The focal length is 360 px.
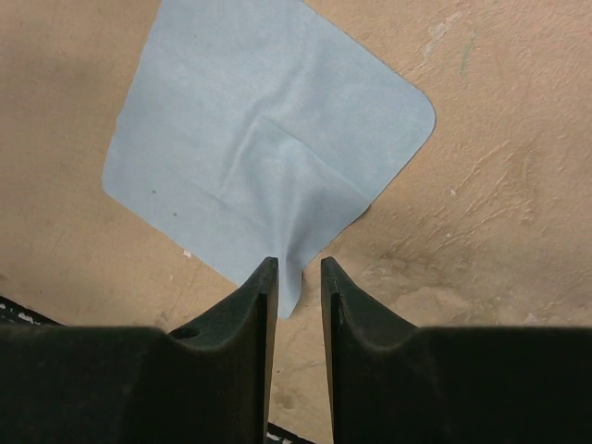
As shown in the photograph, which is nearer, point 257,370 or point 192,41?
point 257,370

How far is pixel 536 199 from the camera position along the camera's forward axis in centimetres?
15.0

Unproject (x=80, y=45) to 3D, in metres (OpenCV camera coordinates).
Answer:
(-0.115, -0.094, 0.186)

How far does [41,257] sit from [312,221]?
19.5 centimetres

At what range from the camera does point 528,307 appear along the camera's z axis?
165mm

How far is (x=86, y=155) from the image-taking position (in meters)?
0.207

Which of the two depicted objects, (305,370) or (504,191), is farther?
(305,370)

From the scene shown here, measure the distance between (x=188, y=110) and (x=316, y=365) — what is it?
0.155 metres

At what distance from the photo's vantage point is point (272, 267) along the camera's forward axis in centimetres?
13.1

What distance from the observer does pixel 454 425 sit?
0.097 feet

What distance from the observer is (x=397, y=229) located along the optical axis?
0.560ft

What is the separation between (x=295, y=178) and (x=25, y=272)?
215 mm

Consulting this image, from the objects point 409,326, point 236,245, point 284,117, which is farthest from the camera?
point 236,245

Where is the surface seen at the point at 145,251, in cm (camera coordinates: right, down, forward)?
(-9.4, 1.5, 21.7)

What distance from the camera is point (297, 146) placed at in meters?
0.171

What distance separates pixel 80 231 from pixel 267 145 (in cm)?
14.0

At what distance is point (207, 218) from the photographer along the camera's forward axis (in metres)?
0.198

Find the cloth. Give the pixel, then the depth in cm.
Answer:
(260, 149), 17.7 cm
